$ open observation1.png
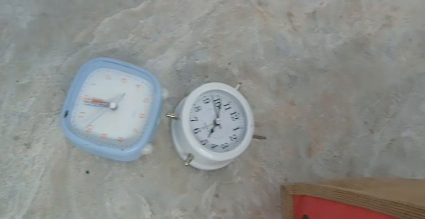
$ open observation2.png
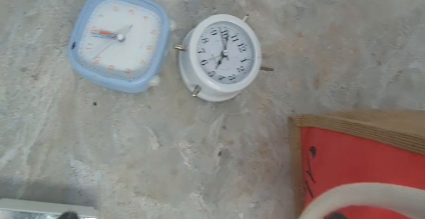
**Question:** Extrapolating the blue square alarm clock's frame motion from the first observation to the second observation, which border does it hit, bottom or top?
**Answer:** top

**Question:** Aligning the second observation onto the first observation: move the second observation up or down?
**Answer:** down

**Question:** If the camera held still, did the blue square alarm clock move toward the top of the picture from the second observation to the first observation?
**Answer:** no

